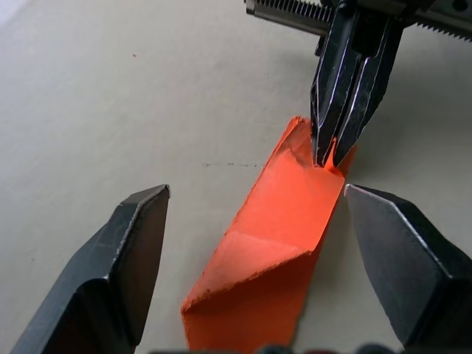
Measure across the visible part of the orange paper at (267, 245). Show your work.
Actual span ≈ 3.6 cm
Endpoints: (231, 224), (312, 271)
Apparent span = √((312 - 231)² + (271 - 224)²) = 94 px
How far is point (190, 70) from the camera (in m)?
0.174
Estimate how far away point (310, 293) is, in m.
0.110
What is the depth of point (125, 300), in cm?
6.0
